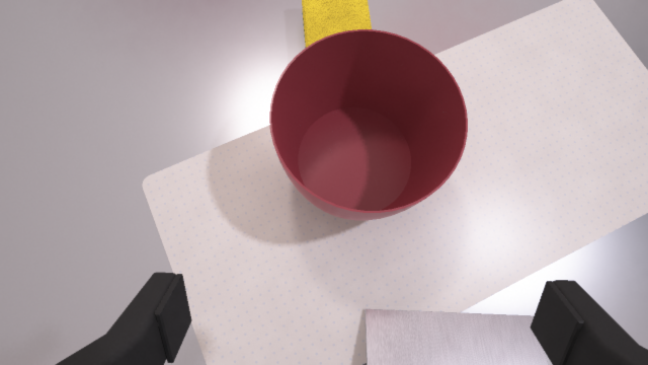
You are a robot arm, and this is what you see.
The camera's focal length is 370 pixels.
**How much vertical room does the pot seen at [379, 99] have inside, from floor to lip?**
10.2 cm

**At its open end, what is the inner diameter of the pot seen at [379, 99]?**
14.2 cm

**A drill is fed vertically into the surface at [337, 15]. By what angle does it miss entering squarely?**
0°

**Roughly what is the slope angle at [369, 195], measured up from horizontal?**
0°

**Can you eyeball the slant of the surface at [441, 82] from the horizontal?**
88°

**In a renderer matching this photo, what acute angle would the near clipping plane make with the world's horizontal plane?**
15°

